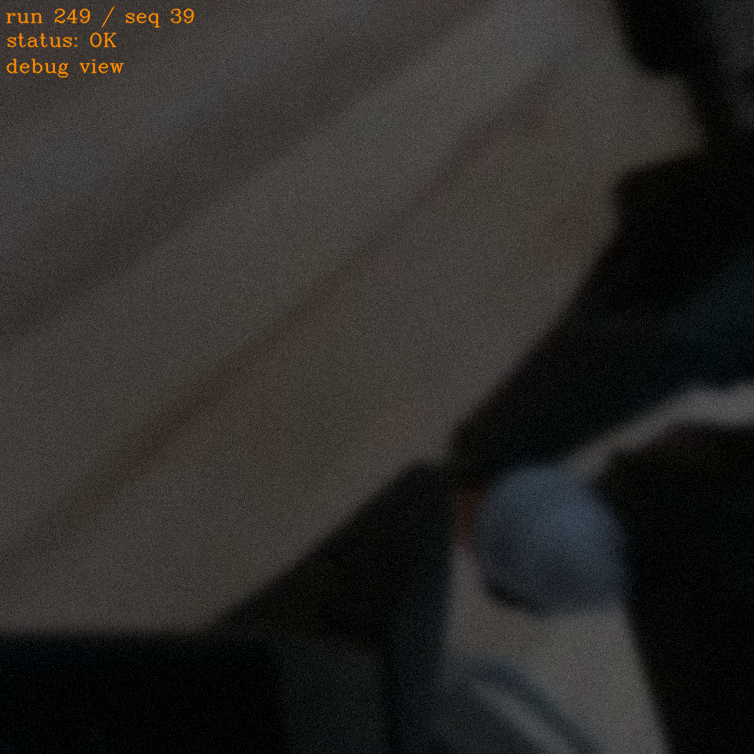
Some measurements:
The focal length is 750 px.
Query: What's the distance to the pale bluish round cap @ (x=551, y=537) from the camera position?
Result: It's 9.1 centimeters away.
